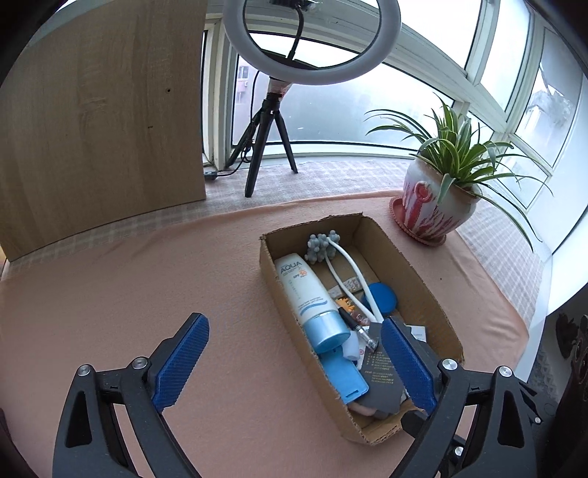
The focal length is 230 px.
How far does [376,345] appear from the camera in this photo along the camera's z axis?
0.685ft

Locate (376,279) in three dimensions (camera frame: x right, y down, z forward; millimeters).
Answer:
(119, 42, 316)

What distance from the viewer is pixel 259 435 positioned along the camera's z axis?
0.170 m

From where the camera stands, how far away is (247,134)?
0.375 meters

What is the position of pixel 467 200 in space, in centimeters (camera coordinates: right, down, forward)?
(29.2, -8.4, 29.5)

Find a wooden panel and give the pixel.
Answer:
[99,121]

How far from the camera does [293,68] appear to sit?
0.865 ft

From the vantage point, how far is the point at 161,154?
0.292 meters

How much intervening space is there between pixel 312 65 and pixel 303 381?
43.6 centimetres

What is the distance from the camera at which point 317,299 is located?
22.7 cm

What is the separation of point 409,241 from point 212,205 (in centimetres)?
37.3

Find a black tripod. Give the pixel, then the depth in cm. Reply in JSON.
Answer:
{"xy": [262, 138], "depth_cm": 35.6}

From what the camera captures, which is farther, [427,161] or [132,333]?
[427,161]

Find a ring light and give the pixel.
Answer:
(311, 44)

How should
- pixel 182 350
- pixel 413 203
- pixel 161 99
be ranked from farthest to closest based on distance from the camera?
pixel 413 203
pixel 161 99
pixel 182 350

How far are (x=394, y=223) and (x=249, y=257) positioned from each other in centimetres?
29.6

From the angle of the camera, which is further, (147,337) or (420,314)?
(420,314)

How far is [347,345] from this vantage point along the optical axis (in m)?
0.204

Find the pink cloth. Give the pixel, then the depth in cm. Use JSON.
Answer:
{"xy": [129, 294], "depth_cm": 23.9}

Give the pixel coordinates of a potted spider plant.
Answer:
(437, 206)

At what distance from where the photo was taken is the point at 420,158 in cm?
32.8

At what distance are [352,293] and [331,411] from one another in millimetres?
159
